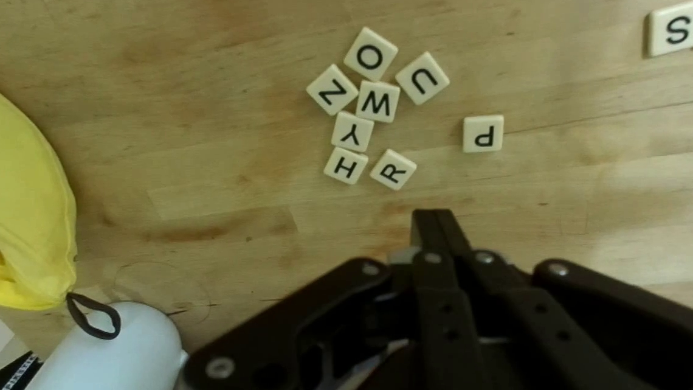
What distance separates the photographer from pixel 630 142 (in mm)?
220

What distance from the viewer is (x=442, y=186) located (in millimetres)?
245

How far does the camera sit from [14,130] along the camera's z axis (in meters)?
0.230

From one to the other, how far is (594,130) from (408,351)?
178mm

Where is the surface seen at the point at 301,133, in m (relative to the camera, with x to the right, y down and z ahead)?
(-0.023, -0.032, 0.233)

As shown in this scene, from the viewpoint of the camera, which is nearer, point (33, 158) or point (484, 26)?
point (484, 26)

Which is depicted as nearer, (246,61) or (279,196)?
(246,61)

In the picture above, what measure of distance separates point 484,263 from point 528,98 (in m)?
0.118

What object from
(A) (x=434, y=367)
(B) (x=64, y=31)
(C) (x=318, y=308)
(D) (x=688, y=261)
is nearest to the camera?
(A) (x=434, y=367)

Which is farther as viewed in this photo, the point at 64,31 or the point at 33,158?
the point at 33,158

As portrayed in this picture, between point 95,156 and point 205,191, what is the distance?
0.064 m

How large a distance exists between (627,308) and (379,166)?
0.147 meters

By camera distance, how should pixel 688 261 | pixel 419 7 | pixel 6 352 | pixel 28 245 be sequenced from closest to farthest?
pixel 419 7 < pixel 28 245 < pixel 688 261 < pixel 6 352

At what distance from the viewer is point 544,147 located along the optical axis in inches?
8.87

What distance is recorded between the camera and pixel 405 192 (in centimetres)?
24.9

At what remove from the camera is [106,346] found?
284 millimetres

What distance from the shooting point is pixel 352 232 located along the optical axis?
0.269 meters

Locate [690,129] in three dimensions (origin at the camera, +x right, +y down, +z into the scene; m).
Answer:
(0.165, -0.032, 0.213)

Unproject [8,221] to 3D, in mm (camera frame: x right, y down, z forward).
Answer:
(-172, 13, 229)

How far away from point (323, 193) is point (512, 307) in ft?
0.546

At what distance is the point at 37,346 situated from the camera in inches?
14.92

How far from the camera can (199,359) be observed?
0.289 ft

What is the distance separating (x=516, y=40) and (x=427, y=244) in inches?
4.47
